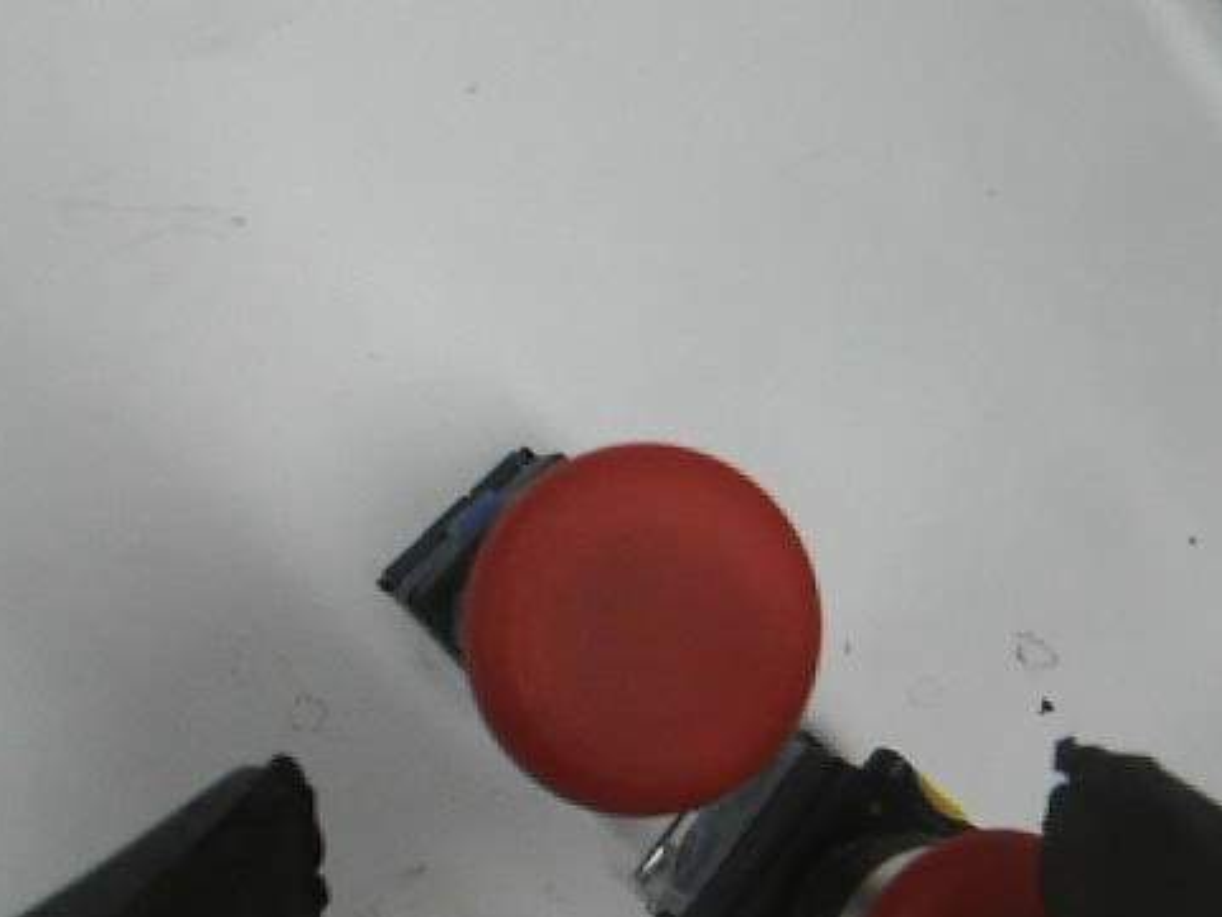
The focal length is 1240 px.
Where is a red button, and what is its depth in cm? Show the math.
Location: (641, 608)
Edges: (641, 445), (641, 814)
Size in pixels = 814 - 445 = 369 px
Actual size ~ 3.9 cm
Depth = focal length * actual size / size in pixels = 1240 * 3.9 / 369 = 13.1 cm
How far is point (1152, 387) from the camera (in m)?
0.239
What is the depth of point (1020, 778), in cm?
22.9
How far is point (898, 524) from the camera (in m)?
0.222
